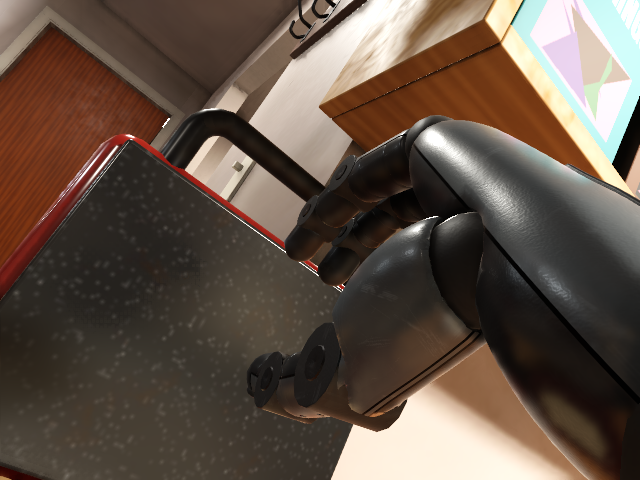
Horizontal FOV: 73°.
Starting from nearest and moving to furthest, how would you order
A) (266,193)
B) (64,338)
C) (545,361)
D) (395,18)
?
(545,361)
(64,338)
(395,18)
(266,193)

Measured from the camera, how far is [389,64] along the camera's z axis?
12.94 inches

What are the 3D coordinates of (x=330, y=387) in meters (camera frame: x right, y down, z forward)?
(0.002, 0.035, 0.102)

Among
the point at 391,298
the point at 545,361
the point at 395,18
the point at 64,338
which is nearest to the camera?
the point at 545,361

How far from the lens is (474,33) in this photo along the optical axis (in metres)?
0.258

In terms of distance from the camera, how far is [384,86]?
0.343m

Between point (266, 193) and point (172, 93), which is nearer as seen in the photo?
point (266, 193)

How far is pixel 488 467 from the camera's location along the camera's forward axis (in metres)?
0.552

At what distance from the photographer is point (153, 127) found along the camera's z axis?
3220 millimetres

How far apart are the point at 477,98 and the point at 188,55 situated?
123.57 inches

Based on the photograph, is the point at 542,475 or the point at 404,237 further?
the point at 542,475

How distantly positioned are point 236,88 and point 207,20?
0.547 m

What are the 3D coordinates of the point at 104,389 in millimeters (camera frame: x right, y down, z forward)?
(-136, 94, 273)

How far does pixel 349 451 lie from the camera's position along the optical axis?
44.9cm

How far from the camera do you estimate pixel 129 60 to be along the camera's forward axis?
3.078 meters

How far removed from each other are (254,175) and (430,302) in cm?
62.5

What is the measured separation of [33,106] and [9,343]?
10.705ft

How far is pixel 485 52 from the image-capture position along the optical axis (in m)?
0.266

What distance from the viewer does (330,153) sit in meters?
0.471

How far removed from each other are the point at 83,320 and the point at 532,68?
0.321m

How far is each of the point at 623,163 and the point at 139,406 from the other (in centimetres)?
45.3

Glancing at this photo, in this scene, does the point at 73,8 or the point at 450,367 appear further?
the point at 73,8

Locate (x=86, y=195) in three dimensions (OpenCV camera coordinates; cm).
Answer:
(-15.0, -2.9, 27.7)
